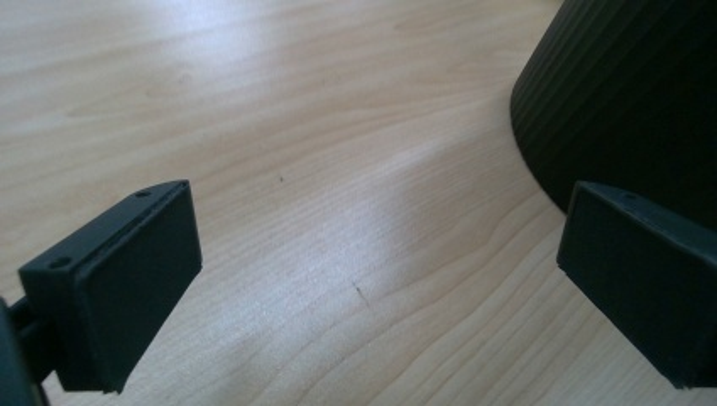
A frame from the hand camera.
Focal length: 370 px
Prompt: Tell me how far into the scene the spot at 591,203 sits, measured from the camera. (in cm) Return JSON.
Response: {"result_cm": 8.5}

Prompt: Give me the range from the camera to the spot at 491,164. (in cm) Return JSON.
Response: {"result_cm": 22.5}

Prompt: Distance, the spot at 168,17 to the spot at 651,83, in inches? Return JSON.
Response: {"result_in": 10.9}

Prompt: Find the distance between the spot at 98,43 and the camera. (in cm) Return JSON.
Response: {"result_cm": 22.3}

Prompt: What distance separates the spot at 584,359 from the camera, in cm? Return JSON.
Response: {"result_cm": 17.3}

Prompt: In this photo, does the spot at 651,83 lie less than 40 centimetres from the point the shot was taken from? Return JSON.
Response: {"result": true}

